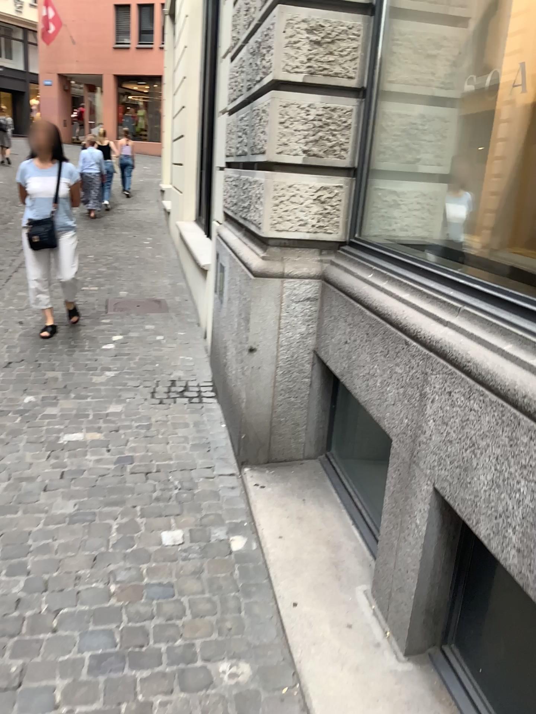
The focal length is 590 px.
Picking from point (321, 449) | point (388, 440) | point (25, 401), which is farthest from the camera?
point (25, 401)

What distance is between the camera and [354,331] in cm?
225

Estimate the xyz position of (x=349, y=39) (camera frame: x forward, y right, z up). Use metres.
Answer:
(2.42, 0.33, 1.26)

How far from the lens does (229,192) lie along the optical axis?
12.0ft

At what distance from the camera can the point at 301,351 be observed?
2797mm

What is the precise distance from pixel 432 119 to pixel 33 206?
3106mm

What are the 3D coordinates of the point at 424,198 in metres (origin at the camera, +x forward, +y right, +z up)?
(2.78, 0.73, 0.71)

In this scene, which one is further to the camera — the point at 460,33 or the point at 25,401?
the point at 25,401

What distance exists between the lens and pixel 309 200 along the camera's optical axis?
2621mm

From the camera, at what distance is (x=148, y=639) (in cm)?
183

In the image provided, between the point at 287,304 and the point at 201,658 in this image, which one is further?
the point at 287,304

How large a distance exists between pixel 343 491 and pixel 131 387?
1905mm

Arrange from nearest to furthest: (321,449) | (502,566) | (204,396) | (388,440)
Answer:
(502,566) → (388,440) → (321,449) → (204,396)

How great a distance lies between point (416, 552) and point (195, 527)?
1022 mm

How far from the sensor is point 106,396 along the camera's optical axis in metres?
3.81

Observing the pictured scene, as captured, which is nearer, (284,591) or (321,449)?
(284,591)

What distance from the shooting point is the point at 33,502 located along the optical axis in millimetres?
2555

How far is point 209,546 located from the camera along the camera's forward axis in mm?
2312

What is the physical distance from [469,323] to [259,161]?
4.64 ft

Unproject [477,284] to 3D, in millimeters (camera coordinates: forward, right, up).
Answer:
(1712, 606, 186)

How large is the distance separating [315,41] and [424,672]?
7.59ft

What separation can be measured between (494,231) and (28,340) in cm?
360

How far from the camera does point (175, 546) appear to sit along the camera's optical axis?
2.30 meters
